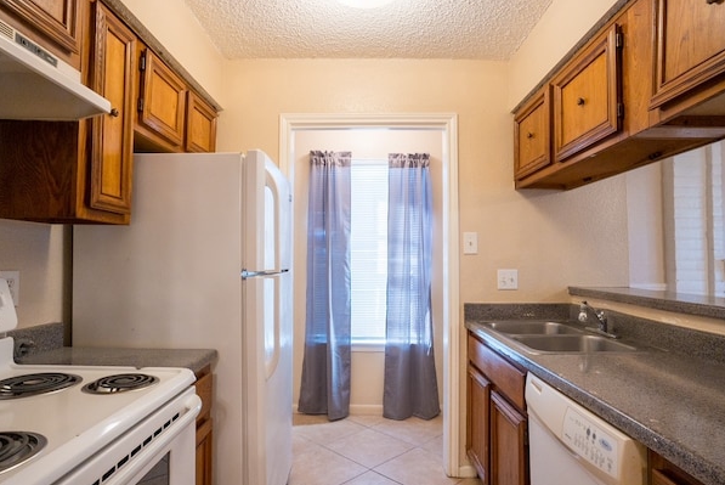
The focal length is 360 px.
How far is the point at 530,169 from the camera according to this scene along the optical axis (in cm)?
192

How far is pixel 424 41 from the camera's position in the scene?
2.01 meters

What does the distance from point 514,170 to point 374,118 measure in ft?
2.89

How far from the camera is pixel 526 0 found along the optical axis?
169cm

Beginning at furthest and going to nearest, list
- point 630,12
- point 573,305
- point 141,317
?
point 573,305 → point 141,317 → point 630,12

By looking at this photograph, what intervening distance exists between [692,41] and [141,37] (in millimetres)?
1898

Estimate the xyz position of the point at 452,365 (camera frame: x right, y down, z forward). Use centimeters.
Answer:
(53, 72, 210)

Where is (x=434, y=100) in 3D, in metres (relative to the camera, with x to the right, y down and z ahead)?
(0.43, -0.85, 2.17)

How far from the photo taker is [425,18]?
182 cm

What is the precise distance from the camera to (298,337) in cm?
295

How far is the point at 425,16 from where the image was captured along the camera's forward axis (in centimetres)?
180

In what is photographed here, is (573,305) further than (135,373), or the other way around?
(573,305)

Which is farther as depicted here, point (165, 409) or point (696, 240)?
point (696, 240)

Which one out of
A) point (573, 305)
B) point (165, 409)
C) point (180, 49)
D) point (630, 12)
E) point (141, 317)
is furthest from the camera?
point (573, 305)

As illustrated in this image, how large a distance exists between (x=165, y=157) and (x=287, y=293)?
847mm

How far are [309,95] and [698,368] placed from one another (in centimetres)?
215

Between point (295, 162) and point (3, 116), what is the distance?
1994 millimetres

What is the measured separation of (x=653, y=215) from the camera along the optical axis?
7.51 feet

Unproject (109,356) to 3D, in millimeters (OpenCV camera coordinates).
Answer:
(-912, 412, 1300)

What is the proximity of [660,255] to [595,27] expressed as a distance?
1643 millimetres

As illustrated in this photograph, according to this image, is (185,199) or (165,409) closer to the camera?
(165,409)

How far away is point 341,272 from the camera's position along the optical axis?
2904 mm

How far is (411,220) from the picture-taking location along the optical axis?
292cm
